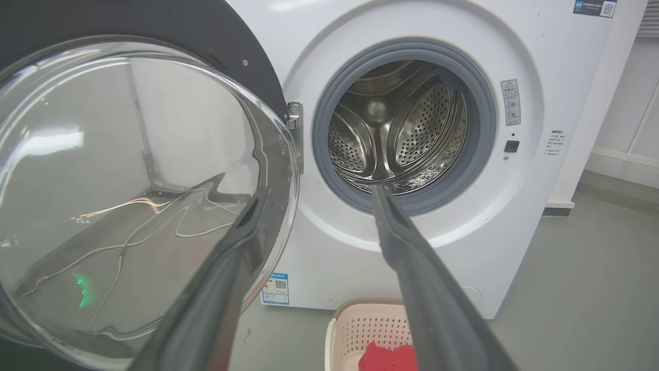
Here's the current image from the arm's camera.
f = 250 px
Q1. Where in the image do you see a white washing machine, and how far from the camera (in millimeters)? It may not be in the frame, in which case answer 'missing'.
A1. (515, 217), 510 mm

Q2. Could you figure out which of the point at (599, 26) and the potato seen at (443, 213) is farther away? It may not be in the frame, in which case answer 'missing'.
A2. missing

